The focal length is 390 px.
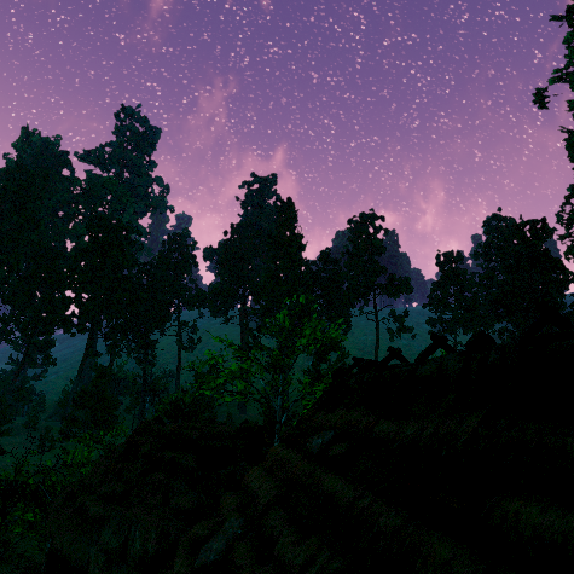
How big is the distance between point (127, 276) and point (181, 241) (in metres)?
12.0

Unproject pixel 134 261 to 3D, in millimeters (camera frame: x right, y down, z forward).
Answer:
(-21658, -3823, 56415)

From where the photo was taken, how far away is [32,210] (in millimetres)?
58327

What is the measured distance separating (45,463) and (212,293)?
27.5 metres

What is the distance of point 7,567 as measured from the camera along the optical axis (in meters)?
18.6

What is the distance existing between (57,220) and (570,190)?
8061 cm

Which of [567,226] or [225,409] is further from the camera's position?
[225,409]

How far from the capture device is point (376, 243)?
55.3 meters

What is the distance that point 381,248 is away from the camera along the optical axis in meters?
56.4

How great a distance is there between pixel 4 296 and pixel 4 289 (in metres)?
1.00

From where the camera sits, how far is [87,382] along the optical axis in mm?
66380

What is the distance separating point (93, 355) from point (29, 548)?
3774cm

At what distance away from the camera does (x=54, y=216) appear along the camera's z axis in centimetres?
7110

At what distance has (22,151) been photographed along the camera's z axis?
3074 inches

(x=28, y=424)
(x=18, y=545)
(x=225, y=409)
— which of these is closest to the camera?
(x=18, y=545)

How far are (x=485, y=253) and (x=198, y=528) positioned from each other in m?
55.7

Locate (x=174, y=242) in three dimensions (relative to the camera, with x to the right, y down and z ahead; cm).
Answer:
(-1833, -755, 6423)

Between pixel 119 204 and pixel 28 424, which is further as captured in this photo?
pixel 119 204

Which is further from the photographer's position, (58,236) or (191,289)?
(58,236)

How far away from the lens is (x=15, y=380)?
2058 inches

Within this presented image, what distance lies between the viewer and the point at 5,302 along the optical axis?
50.0 metres

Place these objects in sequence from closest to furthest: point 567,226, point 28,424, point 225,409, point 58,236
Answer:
1. point 567,226
2. point 28,424
3. point 225,409
4. point 58,236

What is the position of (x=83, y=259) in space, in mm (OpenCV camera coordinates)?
(-27128, -3922, 53283)
